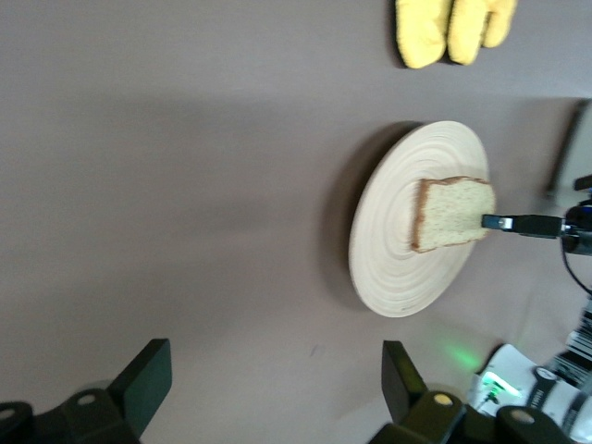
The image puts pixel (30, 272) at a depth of 29.3 cm.
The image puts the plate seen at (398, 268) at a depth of 55.7 cm.
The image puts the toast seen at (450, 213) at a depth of 55.8 cm.
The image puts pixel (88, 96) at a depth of 28.0 cm.
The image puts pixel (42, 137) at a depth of 27.1 cm.
